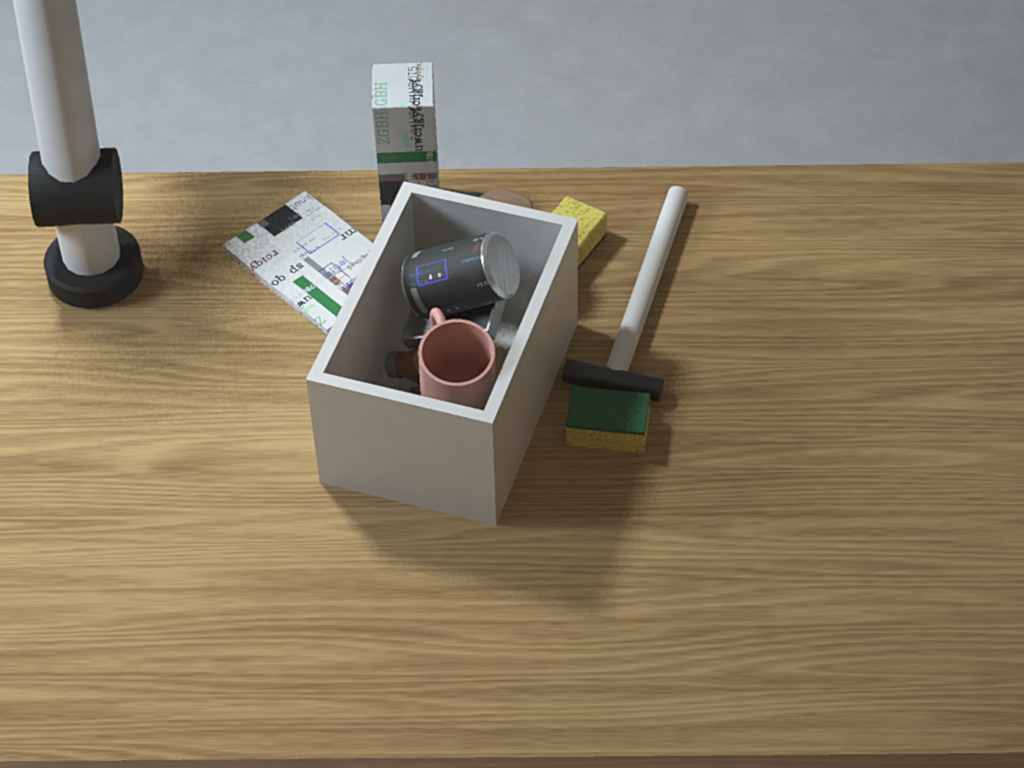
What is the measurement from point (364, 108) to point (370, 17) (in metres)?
0.227

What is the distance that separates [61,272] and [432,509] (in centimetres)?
53.9

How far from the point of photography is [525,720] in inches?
89.68

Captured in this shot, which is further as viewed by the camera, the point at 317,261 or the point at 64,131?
the point at 317,261

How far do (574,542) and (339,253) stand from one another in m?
0.493

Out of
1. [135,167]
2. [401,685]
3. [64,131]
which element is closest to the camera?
[401,685]

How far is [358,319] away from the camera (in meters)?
2.435

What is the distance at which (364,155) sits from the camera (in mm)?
3700

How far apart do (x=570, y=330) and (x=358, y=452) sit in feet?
1.037

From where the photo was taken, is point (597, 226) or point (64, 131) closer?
point (64, 131)

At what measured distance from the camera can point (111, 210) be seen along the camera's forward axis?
8.345 ft

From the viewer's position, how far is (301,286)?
8.697 feet

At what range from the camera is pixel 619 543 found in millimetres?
2417

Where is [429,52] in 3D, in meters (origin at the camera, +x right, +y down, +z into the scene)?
(-0.138, -0.556, 3.859)

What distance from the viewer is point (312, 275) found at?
8.733 ft

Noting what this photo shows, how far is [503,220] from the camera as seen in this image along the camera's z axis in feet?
8.233

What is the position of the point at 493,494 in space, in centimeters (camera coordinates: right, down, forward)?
(-1.9, 11.5, 239.5)
